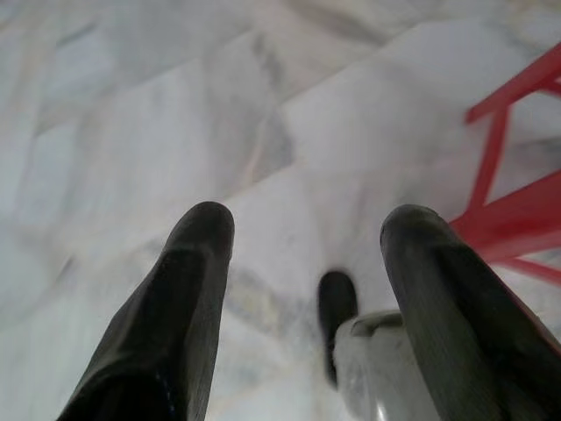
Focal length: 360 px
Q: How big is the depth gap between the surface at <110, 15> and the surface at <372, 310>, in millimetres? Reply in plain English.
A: Close to 209 mm.
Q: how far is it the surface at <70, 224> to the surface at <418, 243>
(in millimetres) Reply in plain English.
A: My estimate is 761 mm.
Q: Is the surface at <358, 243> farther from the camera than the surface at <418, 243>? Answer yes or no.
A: yes
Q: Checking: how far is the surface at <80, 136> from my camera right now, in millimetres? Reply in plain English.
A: 772 mm or so.
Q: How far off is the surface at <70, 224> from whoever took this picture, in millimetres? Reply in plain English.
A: 697 mm from the camera.
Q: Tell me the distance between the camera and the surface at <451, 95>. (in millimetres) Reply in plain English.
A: Depth: 788 mm.
